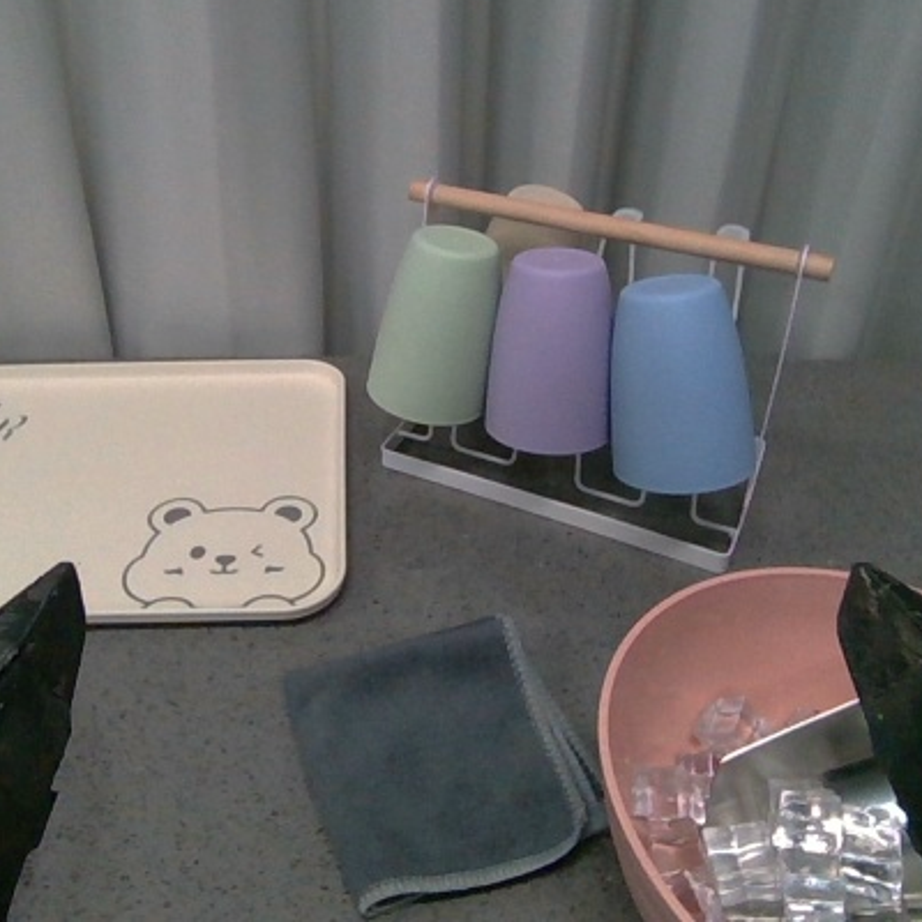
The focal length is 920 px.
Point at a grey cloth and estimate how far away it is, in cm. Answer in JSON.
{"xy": [450, 782], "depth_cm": 40.9}
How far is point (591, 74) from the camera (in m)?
0.665
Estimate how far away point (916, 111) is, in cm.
67.1
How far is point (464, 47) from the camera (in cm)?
66.6
